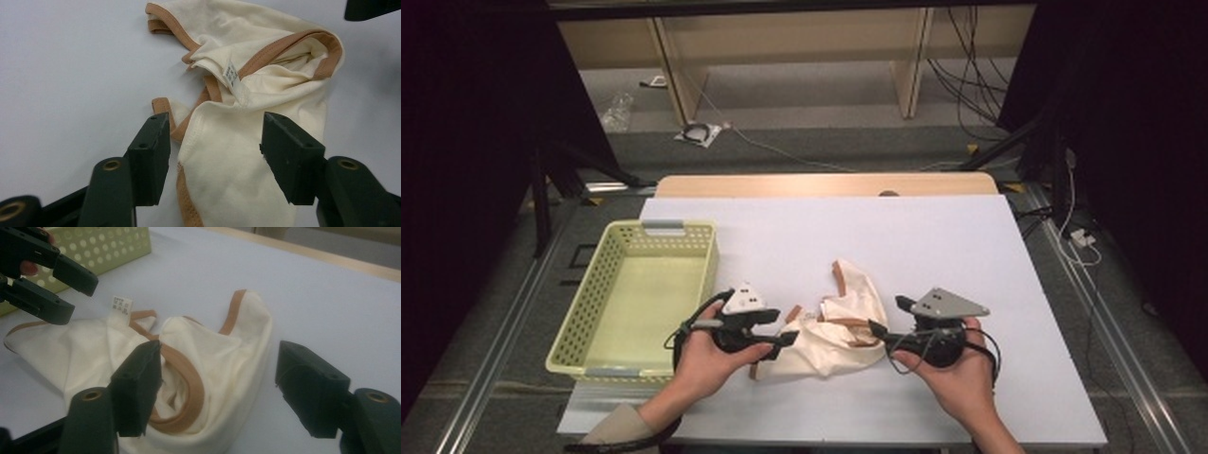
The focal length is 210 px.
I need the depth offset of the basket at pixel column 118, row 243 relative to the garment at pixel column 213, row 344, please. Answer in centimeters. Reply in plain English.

Compared with the garment at pixel column 213, row 344, the basket at pixel column 118, row 243 is farther from the lens by 12.0cm.

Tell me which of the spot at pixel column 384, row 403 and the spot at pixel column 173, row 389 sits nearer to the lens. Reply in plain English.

Out of the spot at pixel column 384, row 403 and the spot at pixel column 173, row 389, closest to the camera is the spot at pixel column 384, row 403.

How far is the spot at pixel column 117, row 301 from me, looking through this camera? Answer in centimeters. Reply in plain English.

The z-distance from the camera to the spot at pixel column 117, row 301 is 17.9cm.

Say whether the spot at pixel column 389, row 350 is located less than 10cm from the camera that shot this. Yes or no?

No

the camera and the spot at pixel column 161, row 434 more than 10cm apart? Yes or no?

Yes

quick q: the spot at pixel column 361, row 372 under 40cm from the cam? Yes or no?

Yes

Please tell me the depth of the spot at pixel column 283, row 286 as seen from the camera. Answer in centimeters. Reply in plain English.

The estimated depth of the spot at pixel column 283, row 286 from the camera is 29.8cm.

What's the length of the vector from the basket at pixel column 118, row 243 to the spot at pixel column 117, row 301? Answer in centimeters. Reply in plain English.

A string stretched from the basket at pixel column 118, row 243 to the spot at pixel column 117, row 301 would measure 20.9cm.

